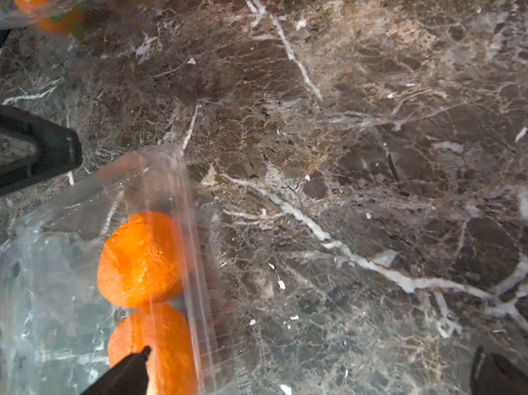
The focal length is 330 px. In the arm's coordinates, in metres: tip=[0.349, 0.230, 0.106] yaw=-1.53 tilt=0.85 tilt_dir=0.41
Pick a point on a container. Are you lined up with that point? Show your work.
Container: at (59, 321)
Where the gripper would land, going straight down: (375, 335)
Error right in the image ~ -0.258 m
Error up in the image ~ -0.001 m
Image right, in the arm's axes = (cos(yaw), sin(yaw)) = (cos(-1.53), sin(-1.53)) = (0.041, -0.999)
Image up, in the arm's axes = (-sin(yaw), cos(yaw)) = (0.999, 0.041)
Move = error right * image right + error up * image up = -0.258 * (0.041, -0.999) + (-0.001) * (0.999, 0.041) = (-0.012, 0.258) m
New position = tip + move = (0.349, 0.230) + (-0.012, 0.258) = (0.337, 0.488) m
Length of the move = sqrt((-0.012)**2 + 0.258**2) = 0.258 m
Lined up (within 0.02 m)? 0.258 >= 0.02, so no
